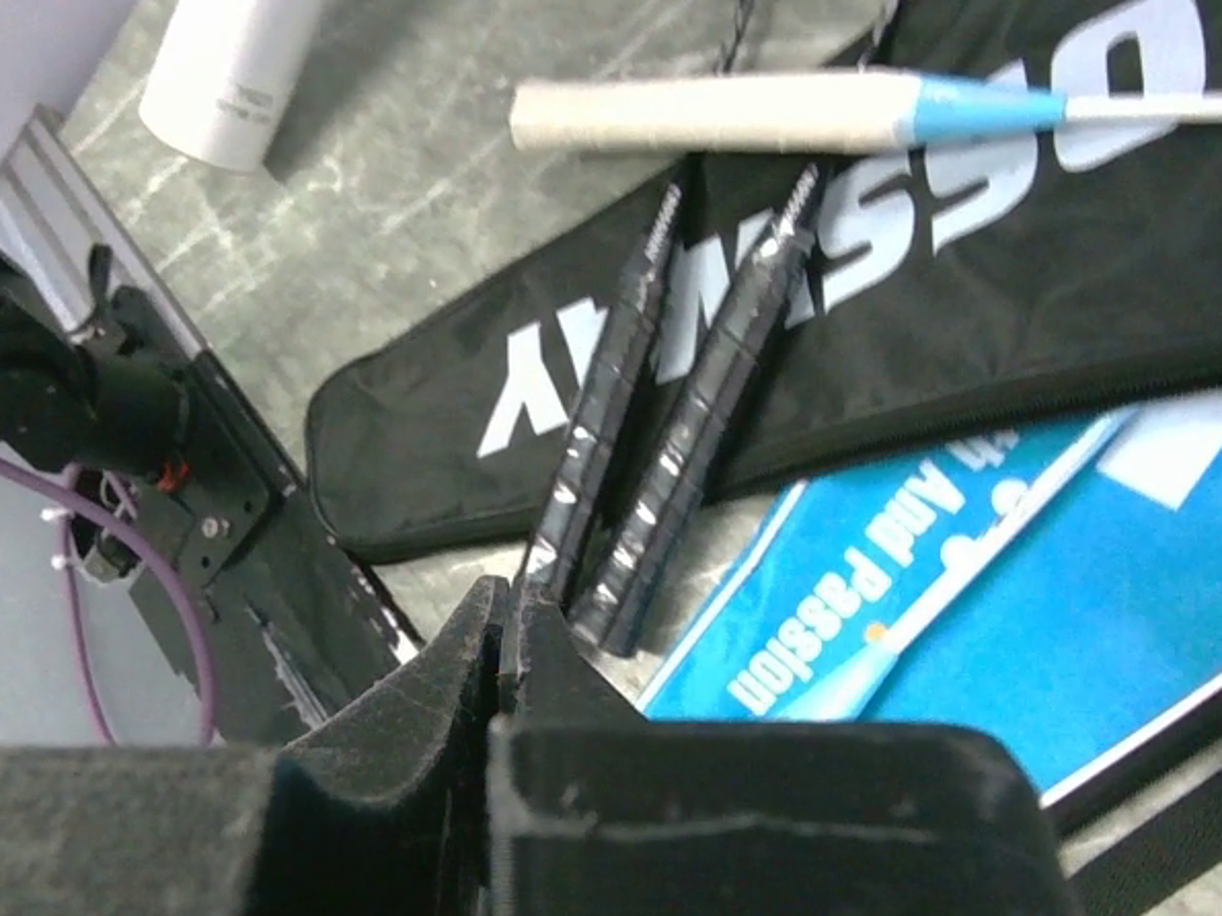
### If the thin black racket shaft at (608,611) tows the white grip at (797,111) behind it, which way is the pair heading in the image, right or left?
left

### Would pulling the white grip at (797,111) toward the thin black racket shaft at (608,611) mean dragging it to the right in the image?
no

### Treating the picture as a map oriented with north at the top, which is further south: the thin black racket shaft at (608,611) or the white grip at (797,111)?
the thin black racket shaft

